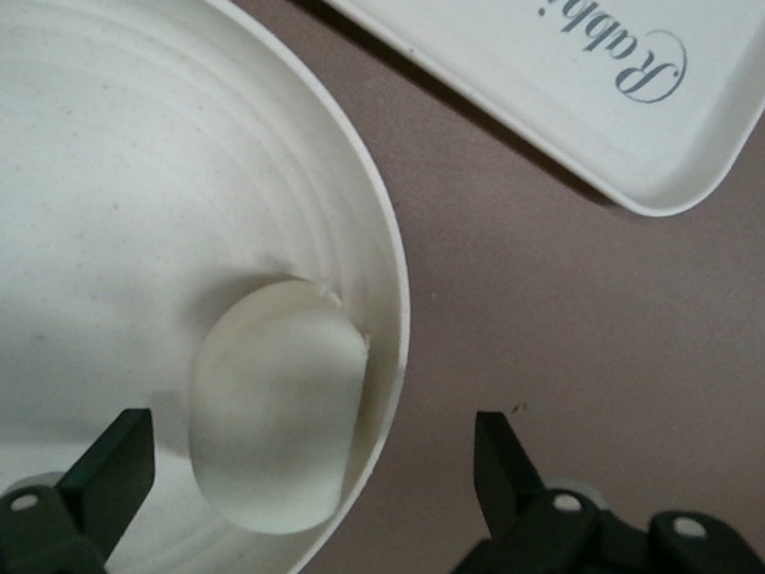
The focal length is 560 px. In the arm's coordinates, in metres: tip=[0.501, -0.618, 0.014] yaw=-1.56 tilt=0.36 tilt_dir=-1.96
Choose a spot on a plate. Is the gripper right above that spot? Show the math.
Plate: at (115, 159)
Going straight down, the gripper lands at: (313, 445)
Error right in the image ≈ -0.046 m
Error up in the image ≈ 0.085 m
Image right, in the arm's axes = (cos(yaw), sin(yaw)) = (cos(-1.56), sin(-1.56)) = (0.011, -1.000)
Image up, in the arm's axes = (-sin(yaw), cos(yaw)) = (1.000, 0.011)
Move = error right * image right + error up * image up = -0.046 * (0.011, -1.000) + 0.085 * (1.000, 0.011) = (0.084, 0.047) m
Target = tip + move = (0.501, -0.618) + (0.084, 0.047) = (0.585, -0.571) m
Distance to move = sqrt(0.084^2 + 0.047^2) = 0.096 m
Lined up (within 0.02 m)? 0.096 >= 0.02, so no
